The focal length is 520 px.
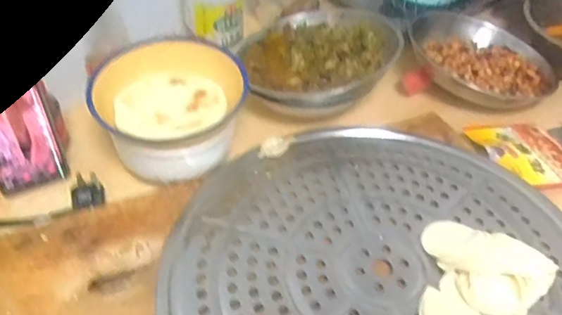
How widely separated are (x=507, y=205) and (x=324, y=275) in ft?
0.750

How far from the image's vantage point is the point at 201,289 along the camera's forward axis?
0.491 meters

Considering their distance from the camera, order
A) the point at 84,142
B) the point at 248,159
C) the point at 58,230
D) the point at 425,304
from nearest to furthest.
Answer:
the point at 425,304 → the point at 58,230 → the point at 248,159 → the point at 84,142

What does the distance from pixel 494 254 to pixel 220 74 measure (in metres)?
0.358

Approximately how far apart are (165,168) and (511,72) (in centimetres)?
52.8

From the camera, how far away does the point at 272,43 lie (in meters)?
0.774

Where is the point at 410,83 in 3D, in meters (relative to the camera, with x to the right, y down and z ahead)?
(0.191, -0.109, 0.766)

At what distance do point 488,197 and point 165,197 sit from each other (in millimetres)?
363

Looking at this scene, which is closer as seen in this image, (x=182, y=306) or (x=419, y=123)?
(x=182, y=306)

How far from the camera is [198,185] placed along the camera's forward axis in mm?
595

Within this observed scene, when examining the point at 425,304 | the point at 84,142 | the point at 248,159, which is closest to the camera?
the point at 425,304

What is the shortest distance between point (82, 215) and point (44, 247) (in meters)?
0.050

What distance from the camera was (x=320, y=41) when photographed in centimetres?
75.0

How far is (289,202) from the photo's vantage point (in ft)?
1.868

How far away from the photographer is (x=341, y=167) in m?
0.611

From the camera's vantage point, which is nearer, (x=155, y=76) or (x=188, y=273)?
(x=188, y=273)

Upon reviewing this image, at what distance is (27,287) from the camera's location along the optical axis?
19.49 inches

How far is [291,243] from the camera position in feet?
1.740

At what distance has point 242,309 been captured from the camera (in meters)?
0.477

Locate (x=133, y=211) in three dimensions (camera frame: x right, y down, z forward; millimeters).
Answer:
(-161, 59, 569)

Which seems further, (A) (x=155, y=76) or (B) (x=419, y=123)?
(B) (x=419, y=123)

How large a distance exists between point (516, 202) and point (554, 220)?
0.134 feet

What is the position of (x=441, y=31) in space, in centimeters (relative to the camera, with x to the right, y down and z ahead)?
(25.3, -19.9, 82.2)
